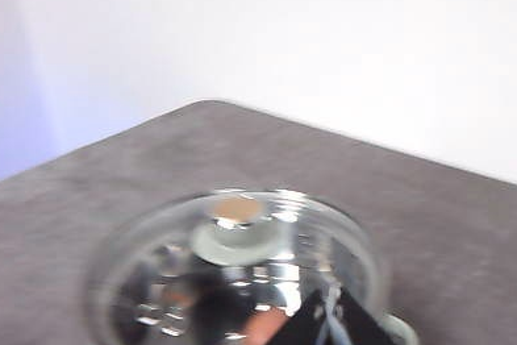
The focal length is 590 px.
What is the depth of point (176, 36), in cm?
116.5
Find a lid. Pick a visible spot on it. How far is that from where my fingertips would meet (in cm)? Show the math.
Where the fingertips would meet: pixel (329, 303), depth ≈ 13.4 cm
Lid: pixel (192, 286), depth ≈ 56.8 cm
Ahead = object depth − fingertip depth = 56.8 − 13.4 = 43.4 cm
Right of the fingertips ≈ -13.1 cm
Down from the fingertips ≈ 6.7 cm
Distance = √(ahead² + right² + down²) = √(43.4² + (-13.1)² + 6.7²) = 45.8 cm
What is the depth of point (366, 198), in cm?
84.3
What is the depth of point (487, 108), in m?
0.855
